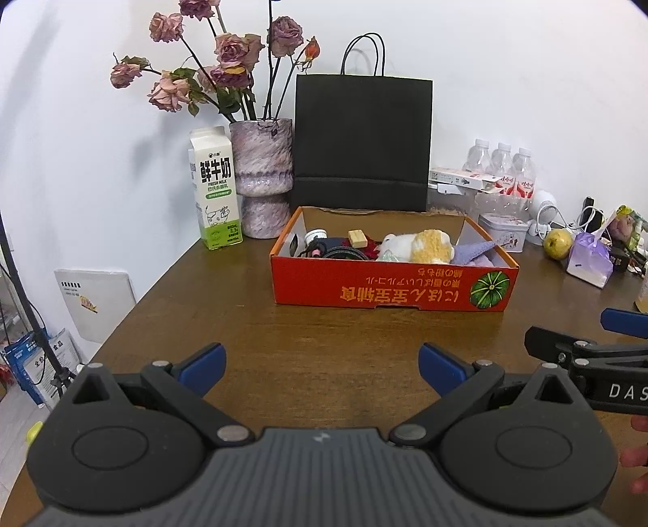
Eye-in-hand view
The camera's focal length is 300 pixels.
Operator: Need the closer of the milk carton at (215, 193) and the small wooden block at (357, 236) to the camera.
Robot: The small wooden block
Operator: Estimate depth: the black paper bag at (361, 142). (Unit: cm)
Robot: 50.9 cm
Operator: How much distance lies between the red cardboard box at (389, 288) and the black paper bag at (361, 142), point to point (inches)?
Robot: 11.5 in
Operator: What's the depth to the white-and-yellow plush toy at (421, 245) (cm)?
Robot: 39.9 cm
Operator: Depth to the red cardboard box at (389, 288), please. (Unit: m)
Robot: 0.365 m
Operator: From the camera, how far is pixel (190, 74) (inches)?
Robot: 17.5 in
